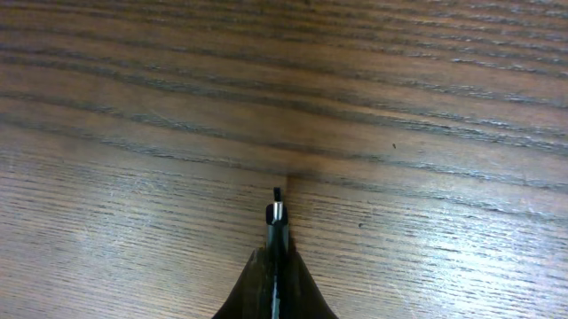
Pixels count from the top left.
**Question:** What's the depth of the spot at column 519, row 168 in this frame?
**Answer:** 0.077 m

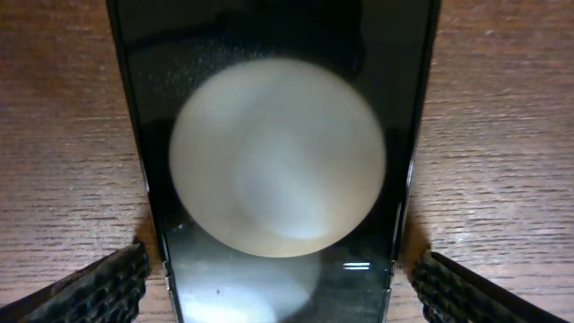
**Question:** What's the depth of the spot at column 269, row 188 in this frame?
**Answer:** 0.083 m

